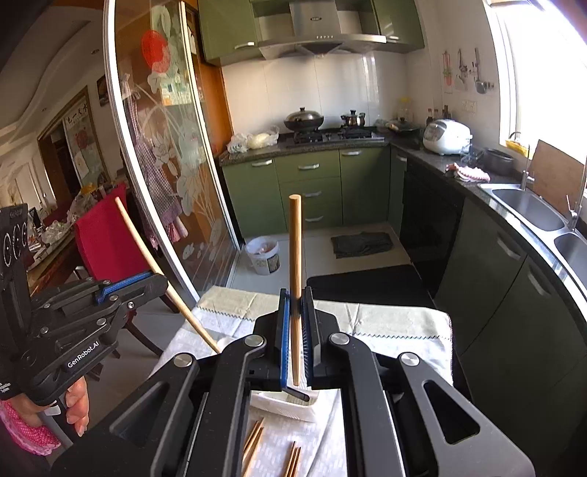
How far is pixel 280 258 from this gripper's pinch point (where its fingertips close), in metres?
1.664

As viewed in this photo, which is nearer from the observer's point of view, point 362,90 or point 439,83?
point 439,83

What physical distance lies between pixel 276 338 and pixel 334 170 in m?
1.633

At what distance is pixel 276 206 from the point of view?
1766 millimetres

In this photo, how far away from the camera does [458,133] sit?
949mm

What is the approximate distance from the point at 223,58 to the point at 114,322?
195.0 cm

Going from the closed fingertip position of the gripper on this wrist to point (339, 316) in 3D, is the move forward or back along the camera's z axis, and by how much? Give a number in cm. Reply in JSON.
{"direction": "forward", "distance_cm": 32.6}

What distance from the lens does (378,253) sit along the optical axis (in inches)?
64.64

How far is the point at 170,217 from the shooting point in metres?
0.948

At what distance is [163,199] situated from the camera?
0.895m

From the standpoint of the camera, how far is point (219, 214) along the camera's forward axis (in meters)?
1.579

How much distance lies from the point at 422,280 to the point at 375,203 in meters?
0.745

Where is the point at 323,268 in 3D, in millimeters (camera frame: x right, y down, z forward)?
(232, 190, 1631)

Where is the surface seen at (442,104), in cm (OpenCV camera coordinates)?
(116.7, -106.2, 120.9)

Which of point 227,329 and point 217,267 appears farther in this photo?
point 217,267

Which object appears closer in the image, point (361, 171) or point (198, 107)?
point (198, 107)

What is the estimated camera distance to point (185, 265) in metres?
1.039

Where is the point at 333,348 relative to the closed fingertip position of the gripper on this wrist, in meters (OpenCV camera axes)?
(0.014, 0.001, -0.057)

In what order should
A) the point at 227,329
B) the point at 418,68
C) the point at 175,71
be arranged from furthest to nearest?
the point at 418,68
the point at 175,71
the point at 227,329

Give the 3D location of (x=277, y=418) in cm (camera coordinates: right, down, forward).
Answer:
(-2.3, 29.5, 29.5)

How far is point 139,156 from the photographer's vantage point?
717 millimetres

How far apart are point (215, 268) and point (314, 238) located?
89.1 centimetres

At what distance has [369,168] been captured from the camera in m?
1.550

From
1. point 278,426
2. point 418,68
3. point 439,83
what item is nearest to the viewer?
point 278,426

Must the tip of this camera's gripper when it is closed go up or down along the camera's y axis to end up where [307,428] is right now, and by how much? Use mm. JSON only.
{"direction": "down", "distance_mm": 264}

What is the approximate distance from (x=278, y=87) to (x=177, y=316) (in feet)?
6.679

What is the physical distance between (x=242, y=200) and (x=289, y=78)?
3.868 feet
